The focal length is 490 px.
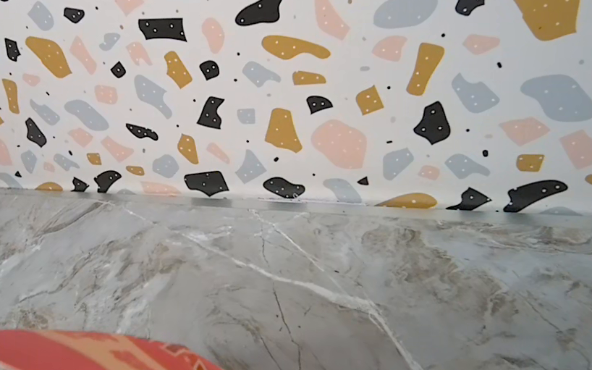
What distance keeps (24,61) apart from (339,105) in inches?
15.17

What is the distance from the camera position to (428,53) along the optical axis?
479 millimetres

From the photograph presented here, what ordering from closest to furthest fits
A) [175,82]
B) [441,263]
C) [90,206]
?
[441,263] → [175,82] → [90,206]

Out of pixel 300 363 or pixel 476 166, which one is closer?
pixel 300 363

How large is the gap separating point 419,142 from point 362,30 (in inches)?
5.00

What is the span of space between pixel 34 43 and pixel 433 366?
20.57 inches

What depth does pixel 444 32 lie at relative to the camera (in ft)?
1.53

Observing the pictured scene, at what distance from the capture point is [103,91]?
559mm

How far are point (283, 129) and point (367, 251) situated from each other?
15.2 centimetres

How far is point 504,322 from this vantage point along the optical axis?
17.23 inches

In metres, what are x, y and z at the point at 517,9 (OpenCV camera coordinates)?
(0.174, -0.136, 0.447)

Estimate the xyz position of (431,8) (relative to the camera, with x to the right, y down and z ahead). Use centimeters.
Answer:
(11.1, -14.4, 45.6)

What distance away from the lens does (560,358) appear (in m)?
0.41

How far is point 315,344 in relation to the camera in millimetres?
431

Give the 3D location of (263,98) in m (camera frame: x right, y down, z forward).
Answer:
(-0.040, -0.088, 0.533)

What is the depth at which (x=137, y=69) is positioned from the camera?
0.53 meters

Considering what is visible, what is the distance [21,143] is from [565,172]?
649 mm

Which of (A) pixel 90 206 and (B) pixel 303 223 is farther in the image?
(A) pixel 90 206

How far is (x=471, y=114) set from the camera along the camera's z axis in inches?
20.00

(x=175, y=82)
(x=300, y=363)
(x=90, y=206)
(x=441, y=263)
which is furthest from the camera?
(x=90, y=206)

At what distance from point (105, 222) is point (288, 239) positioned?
233 millimetres

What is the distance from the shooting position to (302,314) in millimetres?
456

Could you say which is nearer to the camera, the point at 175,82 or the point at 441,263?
the point at 441,263
